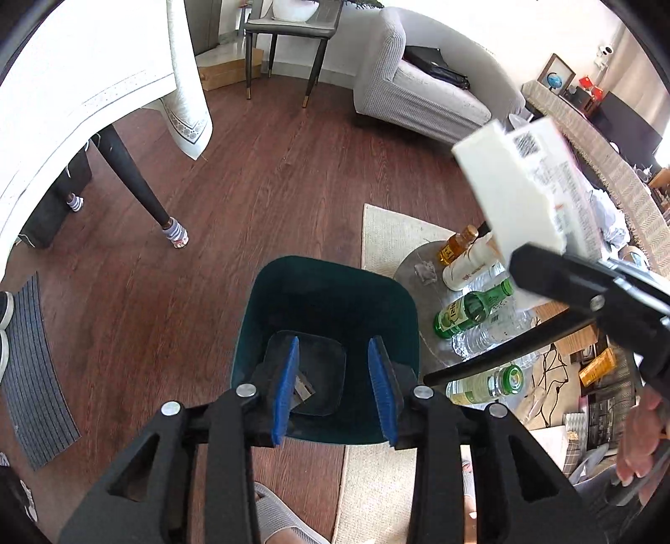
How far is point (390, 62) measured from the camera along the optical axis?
0.70 m

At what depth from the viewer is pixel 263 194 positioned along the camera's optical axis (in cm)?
74.1

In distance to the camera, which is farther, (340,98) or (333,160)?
(340,98)

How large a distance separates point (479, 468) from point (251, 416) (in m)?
0.07

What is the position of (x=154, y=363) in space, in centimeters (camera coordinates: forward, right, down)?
(45.4, -40.1, 19.5)

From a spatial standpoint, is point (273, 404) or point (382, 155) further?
point (382, 155)

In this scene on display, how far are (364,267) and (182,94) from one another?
58.9 cm

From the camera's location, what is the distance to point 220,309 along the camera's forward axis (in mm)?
554

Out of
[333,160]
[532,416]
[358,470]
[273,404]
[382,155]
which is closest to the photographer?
[273,404]

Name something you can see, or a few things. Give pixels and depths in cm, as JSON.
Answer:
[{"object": "dark green trash bin", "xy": [335, 301], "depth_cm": 43.5}, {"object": "beige rug", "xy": [390, 234], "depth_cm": 77.6}, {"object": "grey armchair", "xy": [419, 101], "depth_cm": 82.5}]

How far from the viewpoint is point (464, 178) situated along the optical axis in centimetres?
109.0

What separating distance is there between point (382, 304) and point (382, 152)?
33.39 inches

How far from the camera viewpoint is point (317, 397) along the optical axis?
50.4cm

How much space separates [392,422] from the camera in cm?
7.0

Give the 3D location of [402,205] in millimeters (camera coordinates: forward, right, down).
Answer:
(858, 246, -252)

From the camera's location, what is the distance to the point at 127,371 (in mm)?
423

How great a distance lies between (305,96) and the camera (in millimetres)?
1015

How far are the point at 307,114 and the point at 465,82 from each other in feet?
2.66
